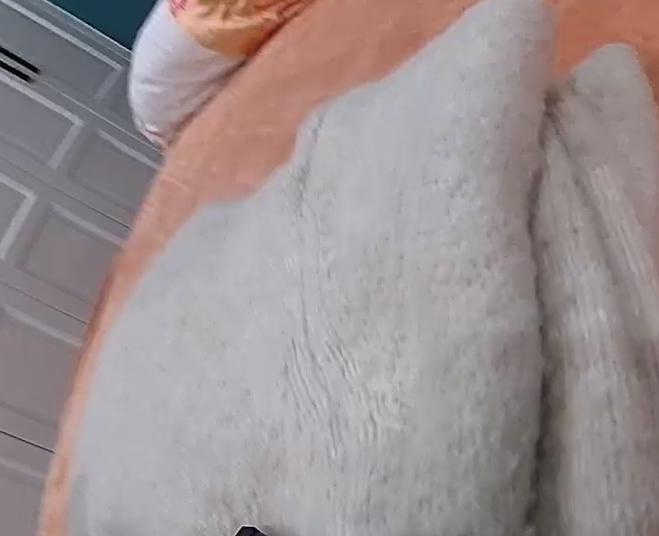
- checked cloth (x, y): no checked cloth visible
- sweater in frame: YES
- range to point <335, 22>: 61 cm
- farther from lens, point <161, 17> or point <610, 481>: point <161, 17>
